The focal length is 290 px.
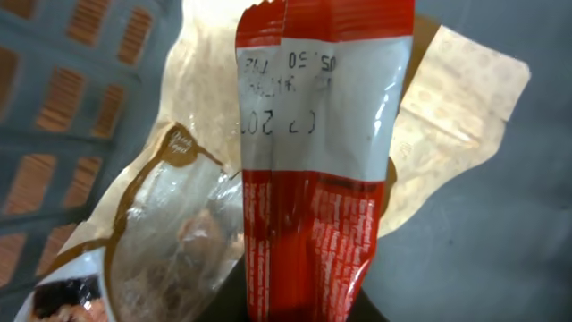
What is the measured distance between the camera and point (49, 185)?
0.403ft

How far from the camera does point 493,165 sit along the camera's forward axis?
139 mm

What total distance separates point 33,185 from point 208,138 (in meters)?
0.072

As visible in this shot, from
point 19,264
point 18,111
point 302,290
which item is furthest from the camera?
point 19,264

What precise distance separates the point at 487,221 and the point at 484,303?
41 mm

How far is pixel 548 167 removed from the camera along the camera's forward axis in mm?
136

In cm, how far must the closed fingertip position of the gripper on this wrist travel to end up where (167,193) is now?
7.3

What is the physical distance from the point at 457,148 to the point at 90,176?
17.6 centimetres

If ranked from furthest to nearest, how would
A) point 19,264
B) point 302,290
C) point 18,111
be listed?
1. point 19,264
2. point 18,111
3. point 302,290

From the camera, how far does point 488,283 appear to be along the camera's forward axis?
0.463 ft

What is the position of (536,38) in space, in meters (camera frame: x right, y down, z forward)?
(0.116, -0.057, 0.134)

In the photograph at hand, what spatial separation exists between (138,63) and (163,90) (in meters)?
0.016

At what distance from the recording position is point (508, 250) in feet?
0.457

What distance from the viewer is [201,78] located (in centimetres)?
14.4

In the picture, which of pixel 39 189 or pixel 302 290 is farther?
pixel 39 189

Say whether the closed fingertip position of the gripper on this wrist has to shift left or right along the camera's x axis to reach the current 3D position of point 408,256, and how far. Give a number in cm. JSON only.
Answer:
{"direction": "right", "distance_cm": 6.3}

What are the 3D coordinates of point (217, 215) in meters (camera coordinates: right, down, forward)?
(-0.033, 0.025, 0.138)

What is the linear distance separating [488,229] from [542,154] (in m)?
0.043

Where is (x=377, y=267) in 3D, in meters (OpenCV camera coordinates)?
(0.046, 0.054, 0.148)

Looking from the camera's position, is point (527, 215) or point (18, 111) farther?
point (527, 215)

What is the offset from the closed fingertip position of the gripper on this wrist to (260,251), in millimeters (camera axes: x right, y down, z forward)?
(-5, -14, -31)

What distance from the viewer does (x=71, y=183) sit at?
13.2cm

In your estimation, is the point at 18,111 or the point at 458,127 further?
the point at 458,127

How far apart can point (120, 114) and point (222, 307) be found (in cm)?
11.8

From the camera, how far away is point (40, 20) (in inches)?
3.77

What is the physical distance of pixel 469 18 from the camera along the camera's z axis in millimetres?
137

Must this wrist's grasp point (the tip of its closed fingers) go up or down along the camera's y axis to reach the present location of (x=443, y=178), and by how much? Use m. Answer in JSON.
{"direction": "up", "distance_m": 0.026}
